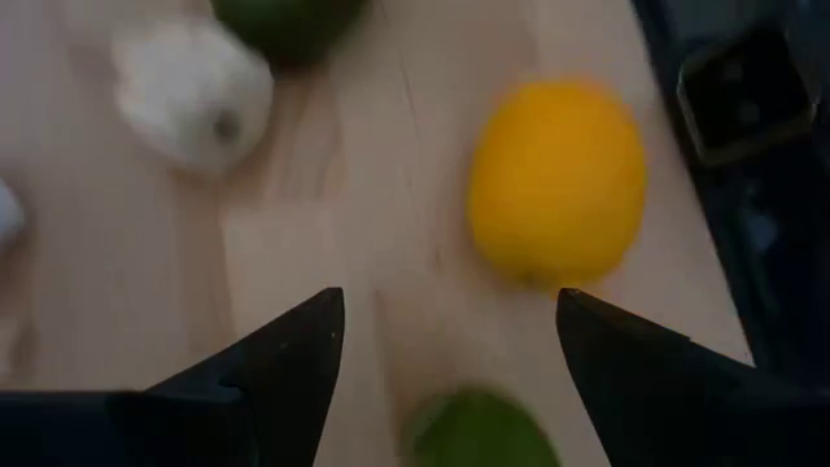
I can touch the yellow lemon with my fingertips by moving 3.0 cm right, 2.9 cm up and 2.3 cm forward.
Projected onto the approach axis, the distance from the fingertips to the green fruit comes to 1.0 cm.
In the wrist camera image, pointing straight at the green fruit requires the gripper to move down.
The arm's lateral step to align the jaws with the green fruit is 1.1 cm right.
